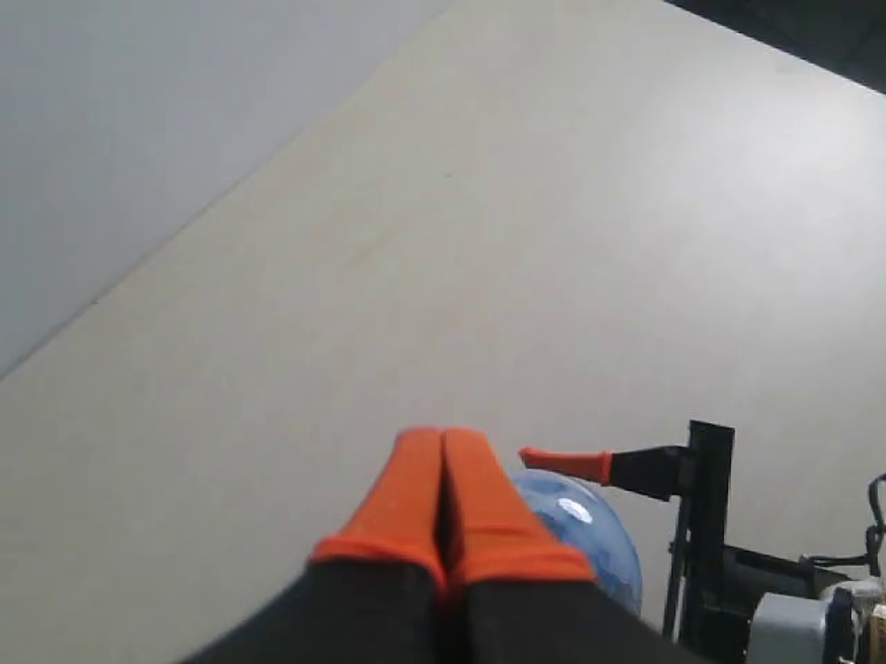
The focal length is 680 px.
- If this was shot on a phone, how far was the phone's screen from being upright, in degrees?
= 60
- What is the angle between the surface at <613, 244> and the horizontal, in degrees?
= 0
